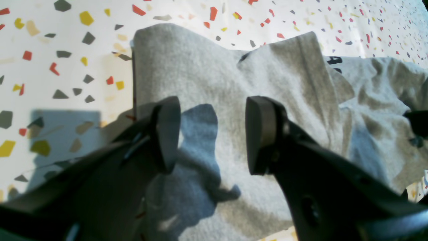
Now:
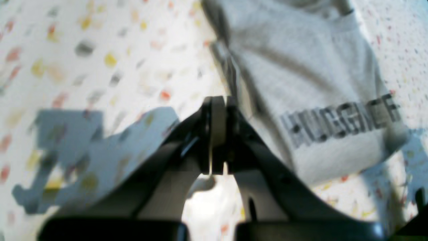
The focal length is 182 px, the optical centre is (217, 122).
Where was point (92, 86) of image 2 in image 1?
[57, 44]
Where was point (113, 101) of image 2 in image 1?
[77, 61]
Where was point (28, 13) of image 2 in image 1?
out of view
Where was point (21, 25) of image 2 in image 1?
out of view
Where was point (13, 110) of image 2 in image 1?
out of view
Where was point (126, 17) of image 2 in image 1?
out of view
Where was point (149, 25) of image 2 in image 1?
out of view
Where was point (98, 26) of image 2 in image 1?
out of view
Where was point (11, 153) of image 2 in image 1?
out of view
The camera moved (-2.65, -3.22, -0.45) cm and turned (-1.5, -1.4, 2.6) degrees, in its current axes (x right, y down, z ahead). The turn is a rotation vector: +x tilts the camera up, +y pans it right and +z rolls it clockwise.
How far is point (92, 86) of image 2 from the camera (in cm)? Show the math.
Match in image 1: (57, 44)
Lens distortion: small
Corrected for the turn = (57, 44) rotated by (1.5, 1.4, -2.6) degrees = (60, 47)
Disparity in y = 47 − 86 = -39 px
Pixels from centre = 47 − 122 = -75 px
Depth = (focal length × move down − pixels from centre × move ahead) ÷ disparity = (182 × (-3.22) − (-75) × (-0.45)) ÷ (-39) = (-586.04 − 33.75) ÷ (-39) = -619.79 ÷ (-39) = 15.9 cm
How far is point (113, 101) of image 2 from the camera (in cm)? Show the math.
Match in image 1: (77, 61)
Lens distortion: small
Corrected for the turn = (77, 61) rotated by (1.5, 1.4, -2.6) degrees = (80, 63)
Disparity in y = 63 − 101 = -38 px
Pixels from centre = 63 − 122 = -59 px
Depth = (focal length × move down − pixels from centre × move ahead) ÷ disparity = (182 × (-3.22) − (-59) × (-0.45)) ÷ (-38) = (-586.04 − 26.55) ÷ (-38) = -612.59 ÷ (-38) = 16.1 cm
